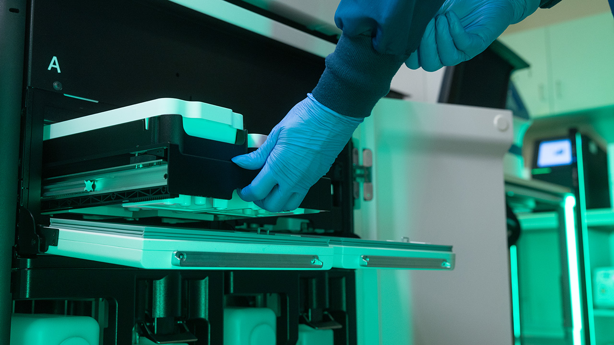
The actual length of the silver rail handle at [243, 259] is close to 151 millimeters.
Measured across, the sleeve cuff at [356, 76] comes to 83 millimeters.
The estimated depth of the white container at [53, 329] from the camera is 837 millimeters.
